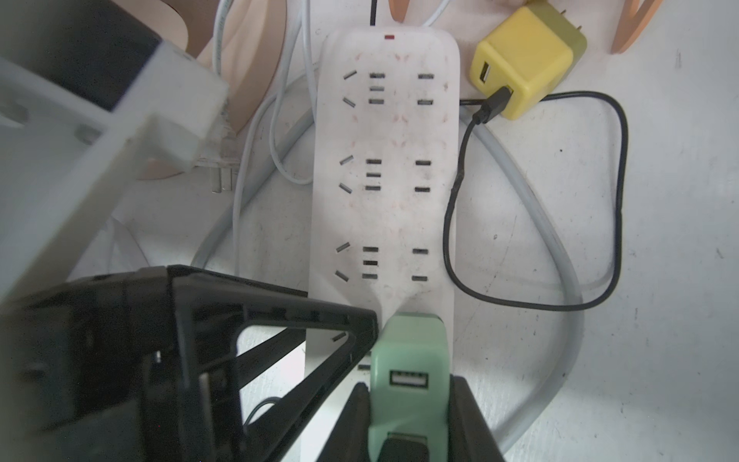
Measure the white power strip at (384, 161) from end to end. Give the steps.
True size ≈ 14.2 cm
Opposite edges: (380, 325), (388, 27)
Apparent size = √((388 - 380)² + (325 - 27)²) = 298 px
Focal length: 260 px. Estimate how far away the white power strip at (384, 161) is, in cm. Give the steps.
Distance = focal length × true size / apparent size = 260 × 14.2 / 298 = 12.4 cm
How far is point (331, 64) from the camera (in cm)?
13.5
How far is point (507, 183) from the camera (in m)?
0.157
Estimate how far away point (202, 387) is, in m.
0.071
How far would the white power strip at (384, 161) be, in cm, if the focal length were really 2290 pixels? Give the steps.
Distance = focal length × true size / apparent size = 2290 × 14.2 / 298 = 109.1 cm
